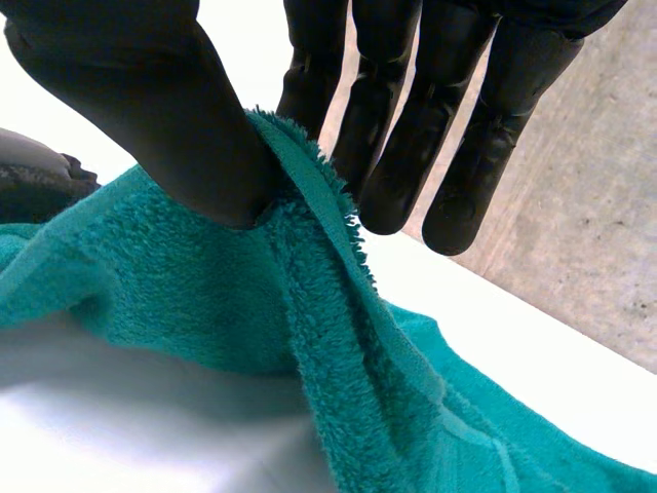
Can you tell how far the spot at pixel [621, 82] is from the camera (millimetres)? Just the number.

544

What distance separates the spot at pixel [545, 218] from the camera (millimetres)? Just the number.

620

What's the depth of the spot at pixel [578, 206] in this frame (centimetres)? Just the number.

59.1

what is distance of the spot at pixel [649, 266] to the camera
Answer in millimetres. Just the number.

544

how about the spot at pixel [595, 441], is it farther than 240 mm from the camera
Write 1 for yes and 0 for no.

1

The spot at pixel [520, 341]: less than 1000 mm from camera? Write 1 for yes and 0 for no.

1

